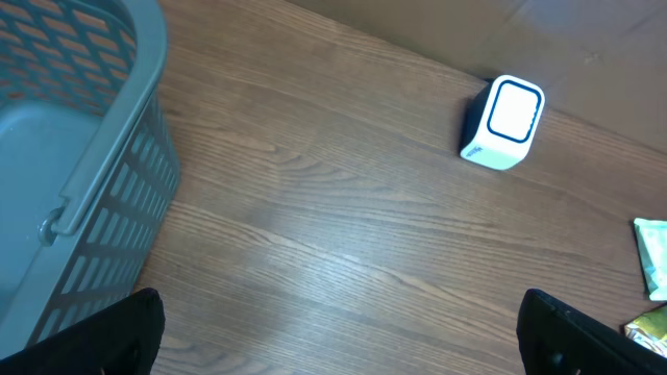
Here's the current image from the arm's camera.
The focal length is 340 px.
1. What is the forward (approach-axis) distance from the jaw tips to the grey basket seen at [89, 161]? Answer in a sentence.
The forward distance from the fingertips along the tool axis to the grey basket seen at [89, 161] is 110 mm.
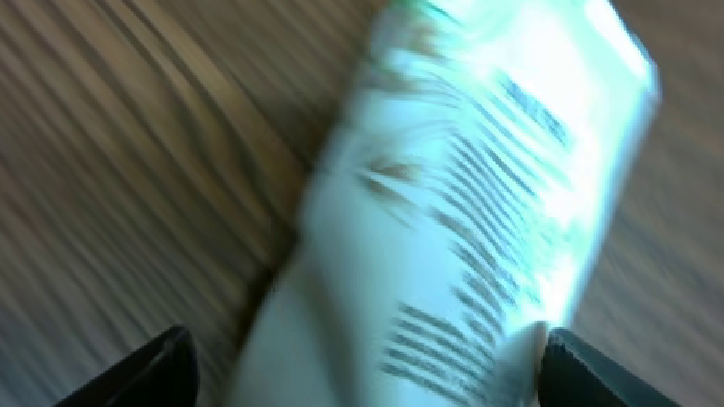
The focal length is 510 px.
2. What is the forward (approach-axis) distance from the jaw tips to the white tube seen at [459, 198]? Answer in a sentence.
The forward distance from the fingertips along the tool axis to the white tube seen at [459, 198] is 11 mm.
